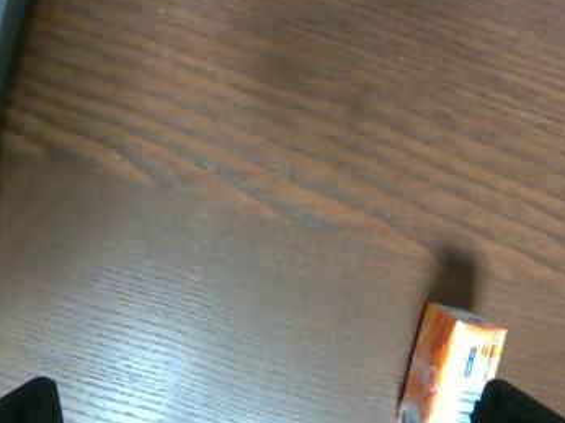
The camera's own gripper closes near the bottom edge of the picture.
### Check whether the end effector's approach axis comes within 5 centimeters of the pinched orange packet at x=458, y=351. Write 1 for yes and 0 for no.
0

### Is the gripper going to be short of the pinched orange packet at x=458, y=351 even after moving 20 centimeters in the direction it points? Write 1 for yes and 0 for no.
0

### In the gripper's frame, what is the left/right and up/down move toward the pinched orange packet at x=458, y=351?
right by 9.0 centimeters and down by 8.9 centimeters

